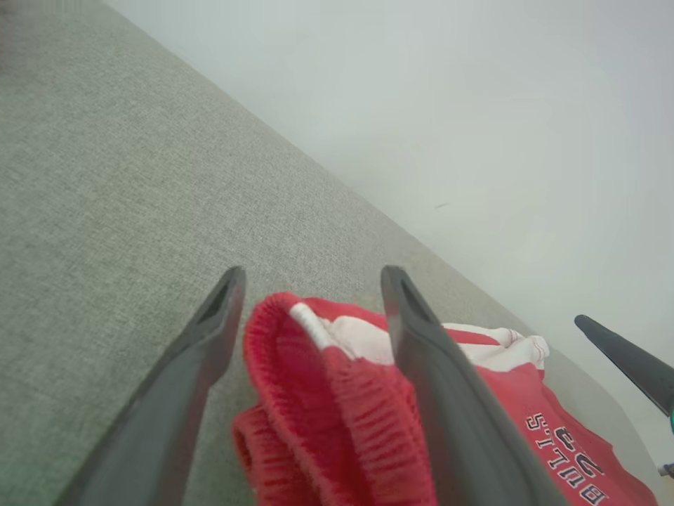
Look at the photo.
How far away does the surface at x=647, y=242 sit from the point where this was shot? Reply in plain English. The surface at x=647, y=242 sits 535 mm from the camera.
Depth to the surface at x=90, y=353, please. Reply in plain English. The camera sees the surface at x=90, y=353 at a depth of 101 mm.
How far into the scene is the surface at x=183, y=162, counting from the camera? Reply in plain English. The surface at x=183, y=162 is at a depth of 184 mm.
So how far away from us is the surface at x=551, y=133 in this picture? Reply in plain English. Seen from the camera, the surface at x=551, y=133 lies at a depth of 455 mm.
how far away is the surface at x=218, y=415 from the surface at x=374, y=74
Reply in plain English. The surface at x=374, y=74 and the surface at x=218, y=415 are 424 mm apart.
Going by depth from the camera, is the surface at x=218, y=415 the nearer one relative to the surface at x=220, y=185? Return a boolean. True
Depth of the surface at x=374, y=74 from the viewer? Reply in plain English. The distance from the camera to the surface at x=374, y=74 is 426 mm.
